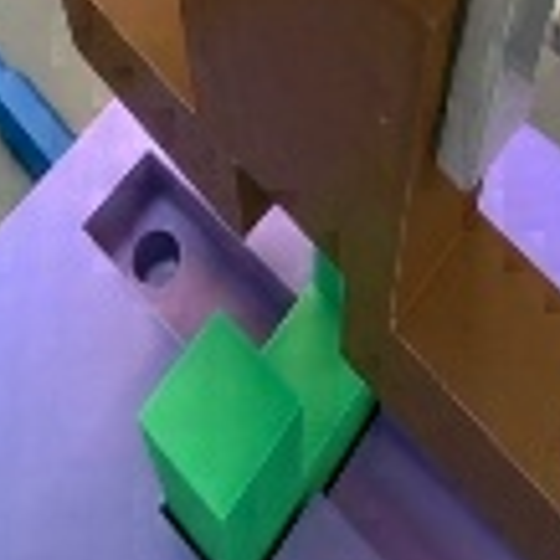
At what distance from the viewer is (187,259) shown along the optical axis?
0.30m

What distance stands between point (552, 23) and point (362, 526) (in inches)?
7.16

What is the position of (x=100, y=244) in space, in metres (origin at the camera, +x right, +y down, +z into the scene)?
(-0.066, -0.010, 0.299)

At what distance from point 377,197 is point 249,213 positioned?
2.94 inches

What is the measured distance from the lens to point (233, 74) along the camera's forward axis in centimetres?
17.0

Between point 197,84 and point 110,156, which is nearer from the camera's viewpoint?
point 197,84

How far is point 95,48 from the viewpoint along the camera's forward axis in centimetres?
23.1

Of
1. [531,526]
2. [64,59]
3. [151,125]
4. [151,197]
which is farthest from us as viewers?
[64,59]

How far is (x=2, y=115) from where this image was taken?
353 millimetres

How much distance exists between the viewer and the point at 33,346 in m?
0.27

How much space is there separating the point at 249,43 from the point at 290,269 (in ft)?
0.42

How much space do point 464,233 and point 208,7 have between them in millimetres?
71

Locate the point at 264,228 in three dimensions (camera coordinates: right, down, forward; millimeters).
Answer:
(-5, -14, 287)

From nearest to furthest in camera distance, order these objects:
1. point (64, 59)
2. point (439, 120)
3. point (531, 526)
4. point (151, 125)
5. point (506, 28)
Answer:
point (506, 28) < point (439, 120) < point (531, 526) < point (151, 125) < point (64, 59)

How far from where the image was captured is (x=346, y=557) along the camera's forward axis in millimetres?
247

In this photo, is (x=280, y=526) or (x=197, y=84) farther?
(x=280, y=526)

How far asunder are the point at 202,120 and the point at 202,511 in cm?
7.4

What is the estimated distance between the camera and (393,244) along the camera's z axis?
0.15 m

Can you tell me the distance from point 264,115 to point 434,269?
0.05 m

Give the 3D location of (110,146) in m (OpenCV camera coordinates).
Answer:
(-0.063, -0.038, 0.300)

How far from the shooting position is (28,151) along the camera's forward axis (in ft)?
1.15

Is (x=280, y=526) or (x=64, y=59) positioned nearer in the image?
(x=280, y=526)

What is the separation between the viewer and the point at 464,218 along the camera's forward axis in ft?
0.60
